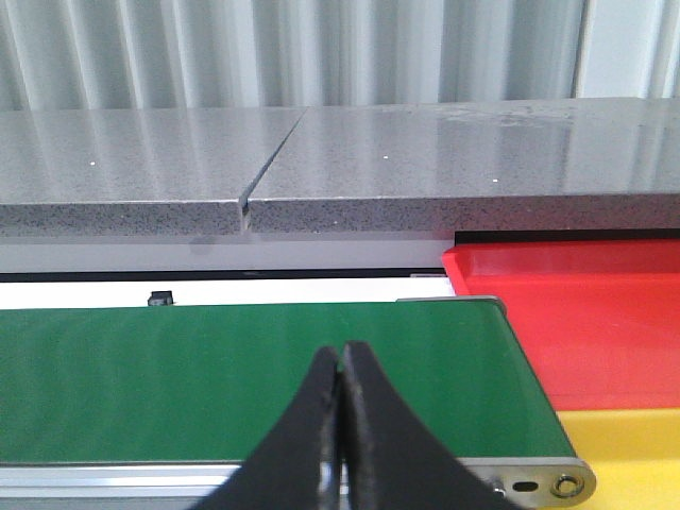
The spot at (284, 339) is how far from the camera?
(1) 336 mm
(2) 174 mm
1
Estimate how far from the lens the red tray at pixel (595, 320) is.
(1) 4354 mm
(2) 2060 mm
(3) 974 mm
(4) 461 mm
4
The yellow tray at pixel (627, 446) — depth?
(1) 1029 mm
(2) 315 mm
(3) 694 mm
(4) 468 mm
2
